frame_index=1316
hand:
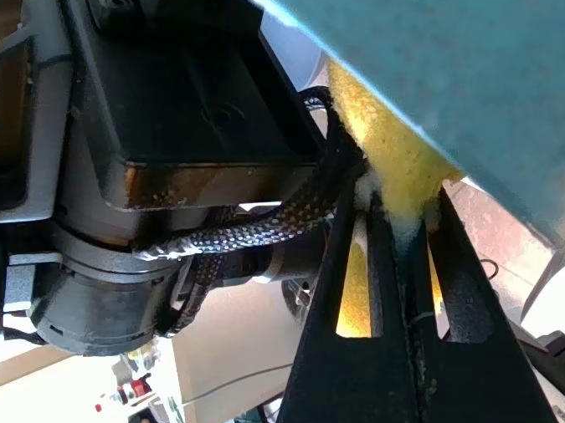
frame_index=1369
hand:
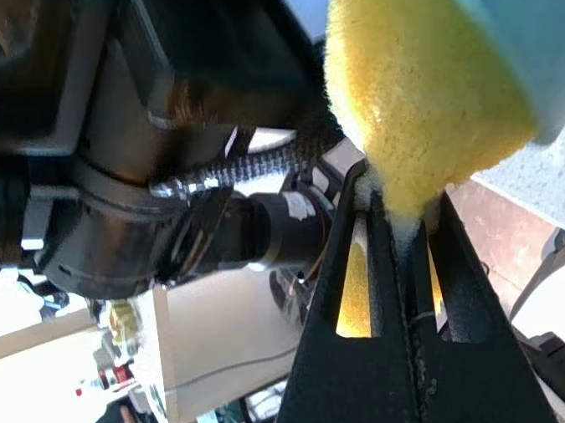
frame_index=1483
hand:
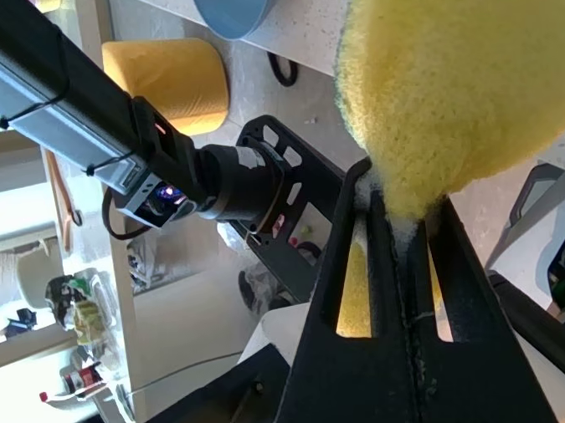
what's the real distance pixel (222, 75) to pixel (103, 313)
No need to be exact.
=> Straight line: 1.2 m.
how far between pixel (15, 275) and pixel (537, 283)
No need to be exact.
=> ~3.3 m
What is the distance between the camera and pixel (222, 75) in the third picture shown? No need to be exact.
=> Roughly 2.4 m from the viewpoint.
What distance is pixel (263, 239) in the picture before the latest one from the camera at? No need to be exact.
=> 0.6 m, roughly.
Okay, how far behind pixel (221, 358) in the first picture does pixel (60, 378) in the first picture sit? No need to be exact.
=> 2.1 m.
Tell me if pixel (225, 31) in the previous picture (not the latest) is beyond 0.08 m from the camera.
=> yes
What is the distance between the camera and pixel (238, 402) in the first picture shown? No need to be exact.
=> It's roughly 1.7 m from the lens.
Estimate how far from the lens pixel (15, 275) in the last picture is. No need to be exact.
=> Approximately 3.6 m.
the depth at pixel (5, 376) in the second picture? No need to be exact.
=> 3.7 m or so.
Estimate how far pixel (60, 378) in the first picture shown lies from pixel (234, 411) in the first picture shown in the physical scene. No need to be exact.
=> Close to 2.6 m.
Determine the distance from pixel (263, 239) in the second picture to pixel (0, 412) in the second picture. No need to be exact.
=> I'd say 3.7 m.
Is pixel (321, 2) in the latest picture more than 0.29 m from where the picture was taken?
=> yes
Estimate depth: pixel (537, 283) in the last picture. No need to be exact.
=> Close to 1.1 m.
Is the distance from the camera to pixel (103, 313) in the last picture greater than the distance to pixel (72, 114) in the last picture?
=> yes
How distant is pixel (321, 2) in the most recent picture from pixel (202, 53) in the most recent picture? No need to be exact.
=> Looks like 2.0 m.
